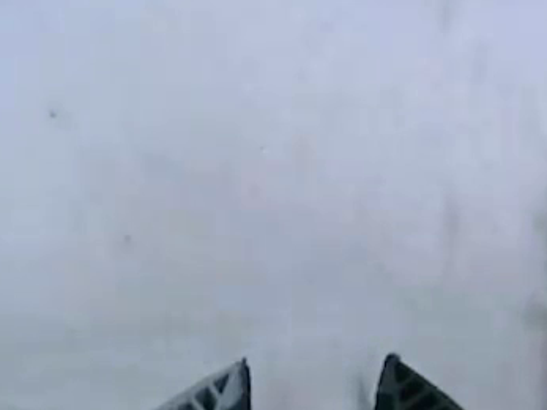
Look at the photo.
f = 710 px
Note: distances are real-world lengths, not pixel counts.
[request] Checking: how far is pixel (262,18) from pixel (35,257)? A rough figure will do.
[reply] 73 mm.
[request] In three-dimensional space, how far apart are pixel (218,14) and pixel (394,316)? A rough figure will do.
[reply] 78 mm.
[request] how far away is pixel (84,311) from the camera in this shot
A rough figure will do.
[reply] 155 mm.
